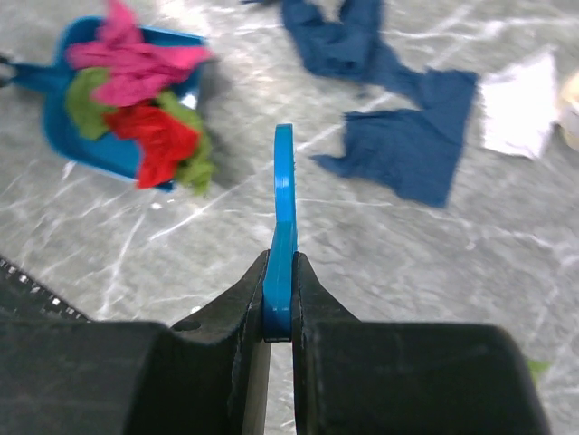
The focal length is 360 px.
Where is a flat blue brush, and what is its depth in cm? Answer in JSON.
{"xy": [285, 199], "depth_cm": 15.9}
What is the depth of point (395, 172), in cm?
31.1
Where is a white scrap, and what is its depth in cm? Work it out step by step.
Position in the image: (517, 104)
Opposite edges: (517, 63), (521, 156)
Span in the image = √((521 - 517)² + (156 - 63)²) = 93 px
Real span ≈ 7.8 cm
Distance from the camera = focal length × real span / span in the image = 360 × 7.8 / 93 = 30.2 cm
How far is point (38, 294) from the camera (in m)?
0.345
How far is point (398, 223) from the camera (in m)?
0.322
